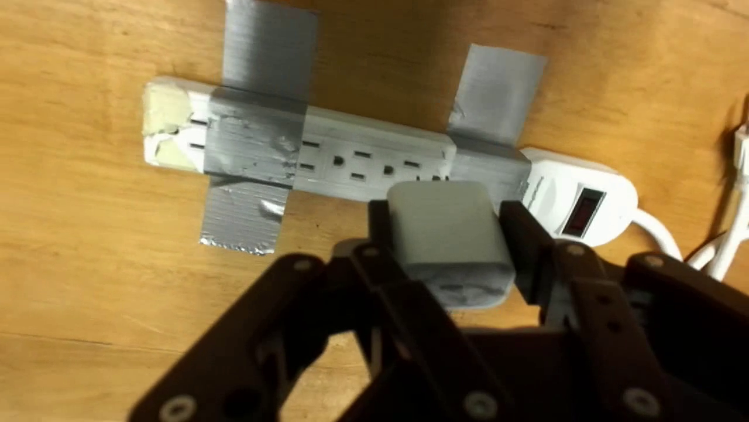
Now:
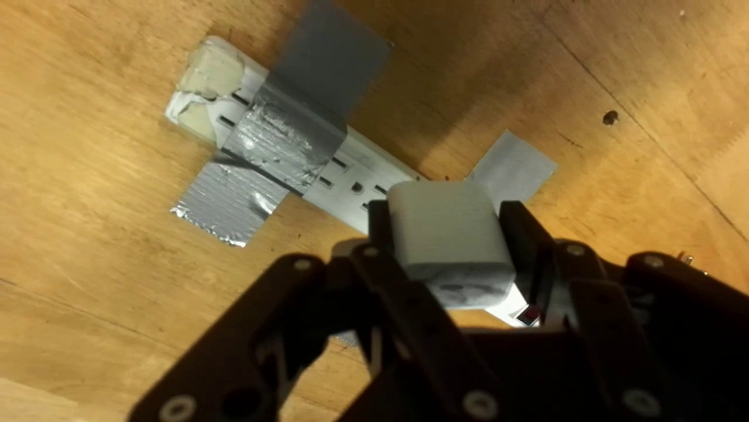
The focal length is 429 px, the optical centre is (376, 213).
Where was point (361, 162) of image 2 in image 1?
[330, 135]
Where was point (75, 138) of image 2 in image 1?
[100, 209]
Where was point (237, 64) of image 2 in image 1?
[180, 92]
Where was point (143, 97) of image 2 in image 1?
[133, 153]
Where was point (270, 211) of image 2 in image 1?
[281, 212]
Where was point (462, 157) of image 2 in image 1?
[439, 91]
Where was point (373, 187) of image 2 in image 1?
[353, 154]
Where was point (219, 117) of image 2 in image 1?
[188, 145]
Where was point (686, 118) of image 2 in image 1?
out of view
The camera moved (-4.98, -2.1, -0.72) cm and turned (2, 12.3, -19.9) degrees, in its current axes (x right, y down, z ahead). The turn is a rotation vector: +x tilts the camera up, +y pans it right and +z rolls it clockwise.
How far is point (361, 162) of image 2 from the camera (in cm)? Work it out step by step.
Match in image 1: (330, 135)
Lens distortion: small
With the camera's turn undone = (330, 135) rotated by (-2, -12.3, 19.9) degrees = (264, 120)
Shift in x = 264 - 361 = -97 px
Pixels from centre = 264 - 376 = -112 px
Depth = (focal length * move right - pixels from centre * move ahead) / shift = (429 * (-4.98) - (-112) * (-0.72)) / (-97) = (-2136.42 - 80.64) / (-97) = -2217.06 / (-97) = 22.9 cm
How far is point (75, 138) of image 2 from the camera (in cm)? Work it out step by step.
Match in image 1: (100, 209)
Lens distortion: small
With the camera's turn undone = (100, 209) rotated by (-2, -12.3, 19.9) degrees = (-30, 96)
Shift in x = -30 - 75 = -105 px
Pixels from centre = -30 - 376 = -406 px
Depth = (focal length * move right - pixels from centre * move ahead) / shift = (429 * (-4.98) - (-406) * (-0.72)) / (-105) = (-2136.42 - 292.32) / (-105) = -2428.74 / (-105) = 23.1 cm
